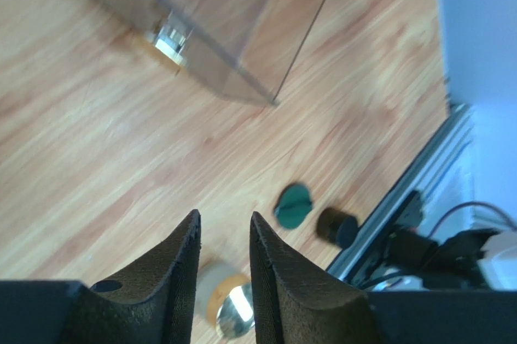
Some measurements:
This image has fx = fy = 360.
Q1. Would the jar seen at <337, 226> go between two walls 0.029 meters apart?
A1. No

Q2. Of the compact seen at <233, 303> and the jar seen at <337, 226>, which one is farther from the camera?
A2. The jar

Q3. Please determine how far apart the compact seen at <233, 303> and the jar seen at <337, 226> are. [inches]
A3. About 6.7 inches

